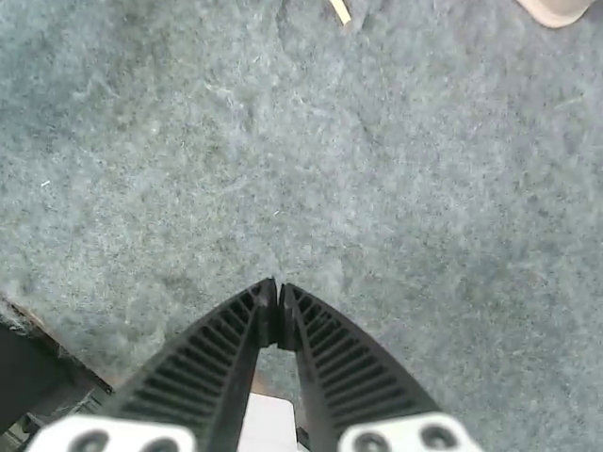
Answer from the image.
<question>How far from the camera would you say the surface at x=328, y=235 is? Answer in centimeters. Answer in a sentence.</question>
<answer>It's roughly 23.6 cm from the lens.</answer>
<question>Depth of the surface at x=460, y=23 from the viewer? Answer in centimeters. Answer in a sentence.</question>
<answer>That's 23.4 cm.</answer>
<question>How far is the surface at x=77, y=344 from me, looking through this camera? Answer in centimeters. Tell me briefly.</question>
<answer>Approximately 23.0 cm.</answer>
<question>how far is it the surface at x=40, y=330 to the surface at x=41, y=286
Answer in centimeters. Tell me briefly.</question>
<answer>About 2.4 cm apart.</answer>
